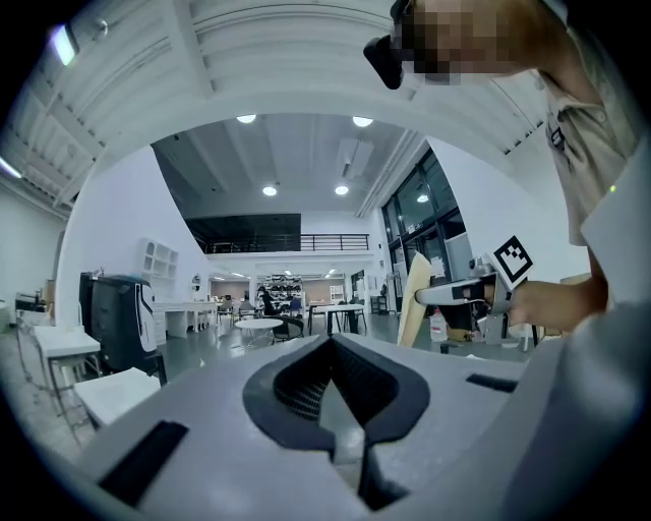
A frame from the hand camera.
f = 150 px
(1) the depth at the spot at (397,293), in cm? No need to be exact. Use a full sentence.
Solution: The spot at (397,293) sits 559 centimetres from the camera.
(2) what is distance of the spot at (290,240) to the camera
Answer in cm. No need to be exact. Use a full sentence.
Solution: The range from the camera to the spot at (290,240) is 728 centimetres.
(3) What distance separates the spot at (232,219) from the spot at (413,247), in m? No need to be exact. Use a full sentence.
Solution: The 3D distance between the spot at (232,219) and the spot at (413,247) comes to 9.19 metres.
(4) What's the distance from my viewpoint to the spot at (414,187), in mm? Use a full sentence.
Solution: The range from the camera to the spot at (414,187) is 4496 millimetres.
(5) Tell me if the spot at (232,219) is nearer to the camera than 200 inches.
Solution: no
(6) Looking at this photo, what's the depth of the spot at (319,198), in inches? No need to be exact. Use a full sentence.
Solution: The camera sees the spot at (319,198) at a depth of 291 inches.
